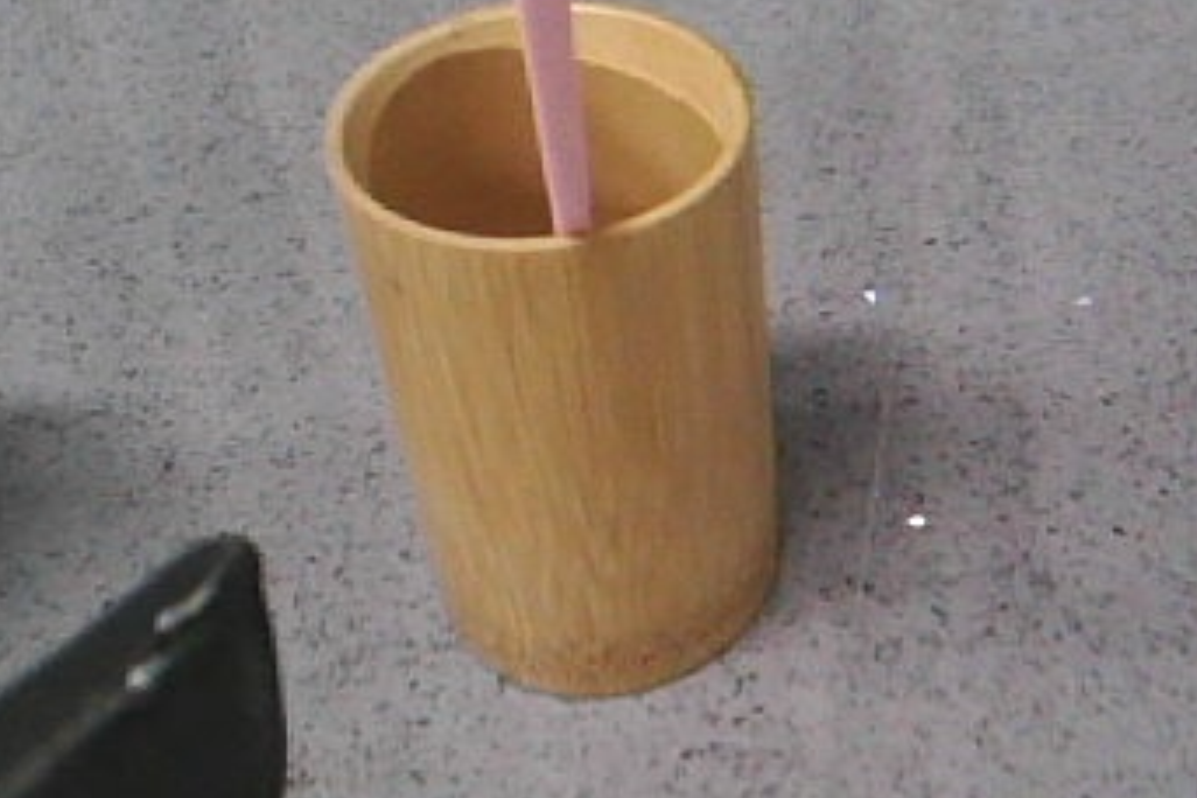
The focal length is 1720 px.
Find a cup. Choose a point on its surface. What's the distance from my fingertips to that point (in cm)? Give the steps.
Where the fingertips would meet: pixel (852, 648), depth ≈ 11.7 cm
Cup: pixel (582, 383), depth ≈ 31.3 cm
Forward = object depth - fingertip depth = 31.3 - 11.7 = 19.6 cm
Right of the fingertips ≈ -4.4 cm
Down from the fingertips ≈ 0.6 cm
Straight-line distance = √(forward² + right² + down²) = √(19.6² + (-4.4)² + 0.6²) = 20.1 cm
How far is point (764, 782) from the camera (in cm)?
35.8
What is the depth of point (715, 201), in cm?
31.0
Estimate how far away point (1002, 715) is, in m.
0.370
